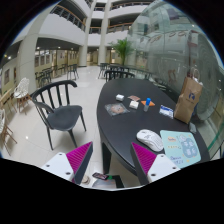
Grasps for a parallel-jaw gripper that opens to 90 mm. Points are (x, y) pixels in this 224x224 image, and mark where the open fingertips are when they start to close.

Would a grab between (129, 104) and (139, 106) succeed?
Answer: Yes

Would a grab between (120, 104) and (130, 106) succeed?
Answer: No

